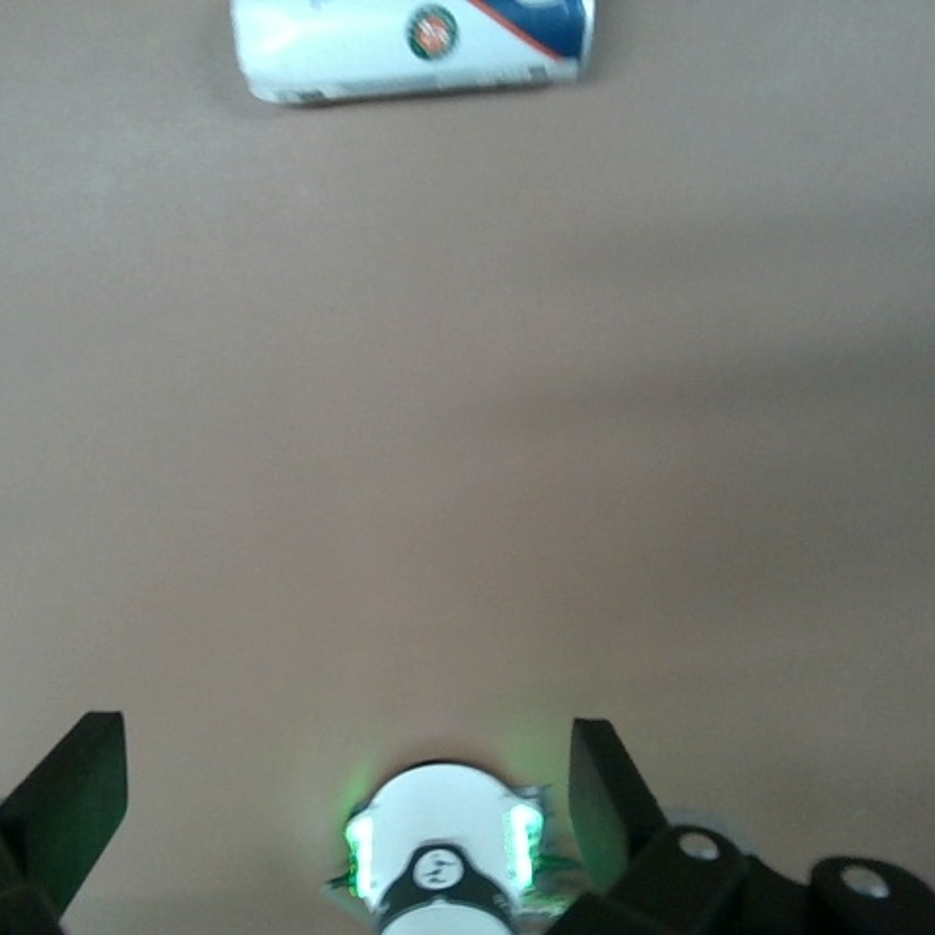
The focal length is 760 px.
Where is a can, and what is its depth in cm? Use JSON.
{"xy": [302, 49], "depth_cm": 44.4}
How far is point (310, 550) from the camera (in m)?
0.646
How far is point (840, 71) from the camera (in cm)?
49.9
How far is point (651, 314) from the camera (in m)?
0.563
